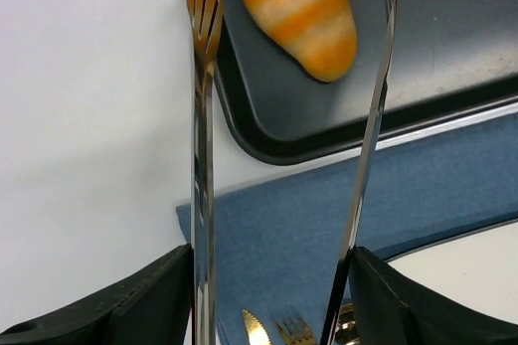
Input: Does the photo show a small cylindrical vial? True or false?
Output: False
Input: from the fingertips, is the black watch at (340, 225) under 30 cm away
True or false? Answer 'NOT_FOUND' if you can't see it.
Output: NOT_FOUND
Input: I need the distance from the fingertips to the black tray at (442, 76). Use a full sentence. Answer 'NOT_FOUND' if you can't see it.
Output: The black tray at (442, 76) lies roughly 19.0 cm from the fingertips.
